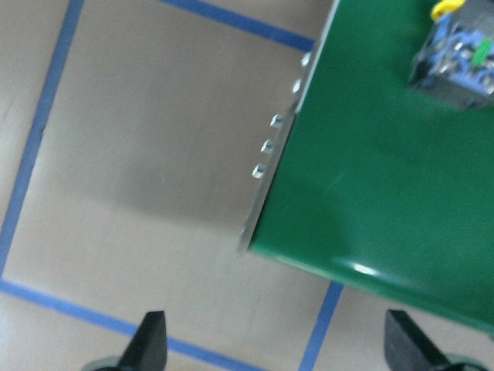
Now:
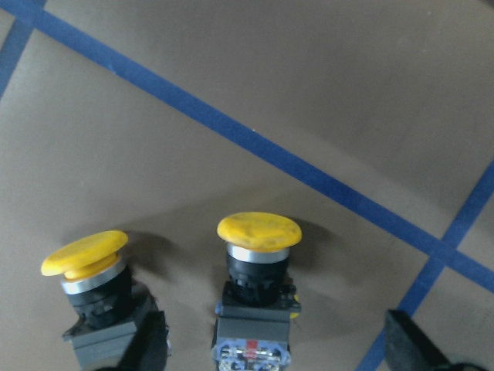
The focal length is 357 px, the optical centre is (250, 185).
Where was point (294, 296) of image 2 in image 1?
out of view
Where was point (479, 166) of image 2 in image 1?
[309, 324]
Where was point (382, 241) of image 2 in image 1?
out of view
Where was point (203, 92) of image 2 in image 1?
[115, 308]
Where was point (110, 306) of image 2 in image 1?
out of view
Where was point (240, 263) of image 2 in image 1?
out of view
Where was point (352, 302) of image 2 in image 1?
out of view
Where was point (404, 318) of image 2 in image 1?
on the gripper
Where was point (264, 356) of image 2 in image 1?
out of view
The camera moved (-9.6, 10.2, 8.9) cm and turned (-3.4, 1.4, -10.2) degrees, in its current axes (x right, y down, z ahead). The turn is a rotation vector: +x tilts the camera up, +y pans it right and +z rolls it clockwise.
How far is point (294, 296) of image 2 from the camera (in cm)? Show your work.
Match in image 1: out of view, so can't triangulate
Depth ≈ 17.6 cm
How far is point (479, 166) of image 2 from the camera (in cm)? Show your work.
Match in image 1: (309, 324)
Lens distortion: small
With the camera's turn undone = (309, 324) rotated by (3.4, -1.4, 10.2) degrees = (276, 307)
Shift in x = 276 − 479 = -203 px
Pixels from centre = 276 − 250 = 26 px
Depth = (focal length × move right − pixels from centre × move ahead) ÷ shift = (357 × (-9.6) − 26 × 8.9) ÷ (-203) = (-3427.2 − 231.4) ÷ (-203) = -3658.6 ÷ (-203) = 18.0 cm
